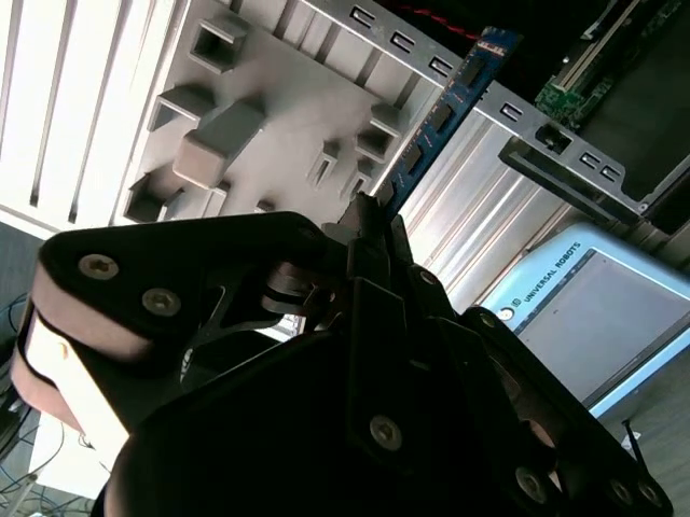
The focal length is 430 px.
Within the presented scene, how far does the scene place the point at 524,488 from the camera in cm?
6.7

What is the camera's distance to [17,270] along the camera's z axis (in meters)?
1.48

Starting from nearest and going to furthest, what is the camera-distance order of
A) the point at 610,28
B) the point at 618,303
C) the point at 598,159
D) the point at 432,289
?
the point at 432,289 < the point at 598,159 < the point at 610,28 < the point at 618,303

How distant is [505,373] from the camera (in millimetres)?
110

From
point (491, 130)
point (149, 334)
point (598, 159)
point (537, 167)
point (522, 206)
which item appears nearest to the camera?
point (149, 334)

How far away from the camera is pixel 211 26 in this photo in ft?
1.03

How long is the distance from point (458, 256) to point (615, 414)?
1811mm

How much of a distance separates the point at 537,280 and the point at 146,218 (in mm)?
392

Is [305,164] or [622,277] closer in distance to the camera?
[305,164]

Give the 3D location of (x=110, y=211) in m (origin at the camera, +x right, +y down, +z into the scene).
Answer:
(-0.245, -0.046, 0.446)

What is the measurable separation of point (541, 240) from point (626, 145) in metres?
0.14

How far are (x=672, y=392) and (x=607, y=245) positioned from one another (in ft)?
5.88

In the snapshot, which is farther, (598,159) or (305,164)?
(305,164)

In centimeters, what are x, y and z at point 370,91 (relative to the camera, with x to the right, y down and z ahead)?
(2.3, -14.4, 37.4)

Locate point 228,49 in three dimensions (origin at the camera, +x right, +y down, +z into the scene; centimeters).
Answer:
(-9.4, -16.8, 34.6)

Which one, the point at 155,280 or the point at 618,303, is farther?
the point at 618,303

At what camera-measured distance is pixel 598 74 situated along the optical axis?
34.7cm

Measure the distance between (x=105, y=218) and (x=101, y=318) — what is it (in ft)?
1.44

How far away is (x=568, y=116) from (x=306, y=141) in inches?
9.11

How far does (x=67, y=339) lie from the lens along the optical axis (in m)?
0.07

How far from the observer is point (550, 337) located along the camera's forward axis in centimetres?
47.9

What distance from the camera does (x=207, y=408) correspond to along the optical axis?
0.07 metres

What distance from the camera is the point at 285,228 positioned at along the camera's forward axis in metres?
0.11
